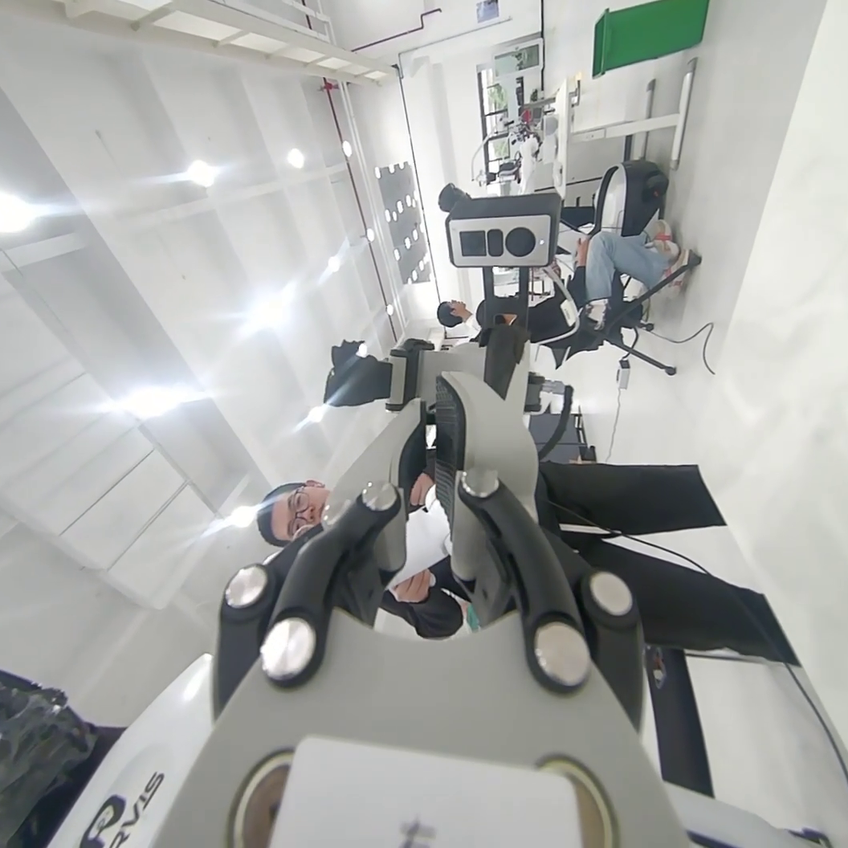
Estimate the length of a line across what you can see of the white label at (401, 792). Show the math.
Physical size ≈ 3.6 cm
Edge pixels: (285, 792), (573, 792)
Size in pixels = 573 − 285 = 288 px
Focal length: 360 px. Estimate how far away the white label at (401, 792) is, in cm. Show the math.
Distance = focal length × physical size / size in pixels = 360 × 3.6 / 288 = 4.5 cm
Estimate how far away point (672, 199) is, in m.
2.141
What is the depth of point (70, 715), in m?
0.424
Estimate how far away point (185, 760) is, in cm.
32.7
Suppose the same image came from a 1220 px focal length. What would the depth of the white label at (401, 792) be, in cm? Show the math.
Distance = focal length × physical size / size in pixels = 1220 × 3.6 / 288 = 15.2 cm
